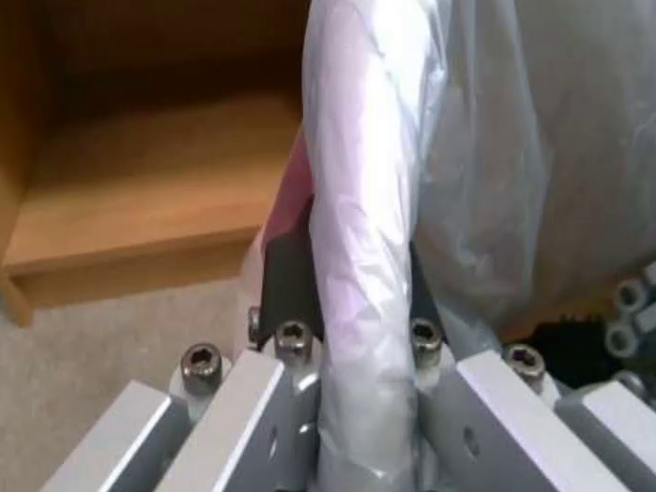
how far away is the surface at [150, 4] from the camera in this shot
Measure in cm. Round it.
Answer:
61 cm
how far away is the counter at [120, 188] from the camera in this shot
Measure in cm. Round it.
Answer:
50 cm
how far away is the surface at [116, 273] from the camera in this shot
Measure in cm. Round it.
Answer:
48 cm
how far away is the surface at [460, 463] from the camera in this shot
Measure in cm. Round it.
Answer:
9 cm
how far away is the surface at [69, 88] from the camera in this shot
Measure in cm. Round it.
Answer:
61 cm
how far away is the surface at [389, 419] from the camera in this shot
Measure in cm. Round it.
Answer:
10 cm
